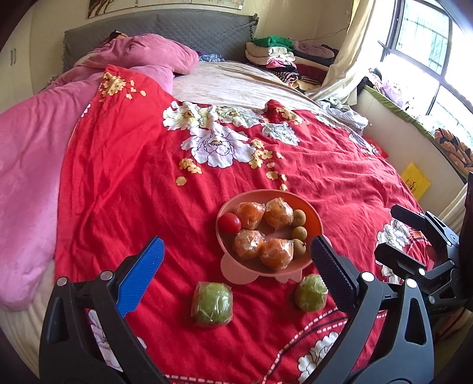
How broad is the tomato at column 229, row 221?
3.1cm
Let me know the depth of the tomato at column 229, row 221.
22.7cm
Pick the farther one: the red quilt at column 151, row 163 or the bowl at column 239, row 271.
the red quilt
